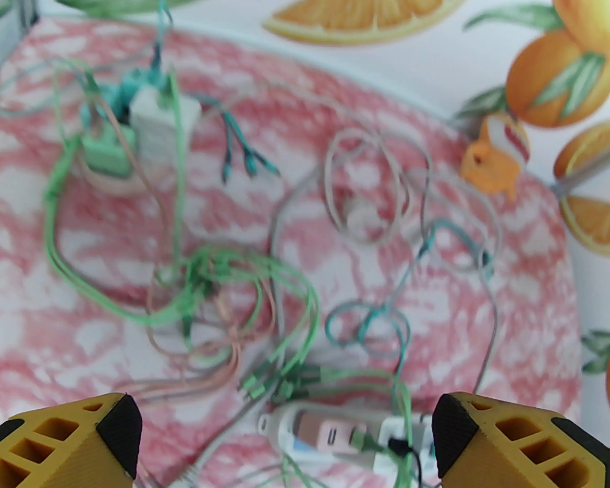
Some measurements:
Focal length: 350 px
The green plug at x=359, y=437 — depth in inches? No need to be exact.
Approximately 9 inches.
For this image, is the camera closer to the surface at x=62, y=302 or not, when compared with the surface at x=486, y=273?
Yes.
hey which is further back, the surface at x=107, y=273 or the surface at x=256, y=189
The surface at x=256, y=189.
i need the depth for the surface at x=390, y=332
Give it in inches. No need to be exact.
Approximately 14 inches.
The surface at x=295, y=382 is how far from the camera in inches? No need to be exact.
Approximately 11 inches.
i need the depth for the surface at x=76, y=292
Give it in inches. No need to be exact.
Approximately 10 inches.
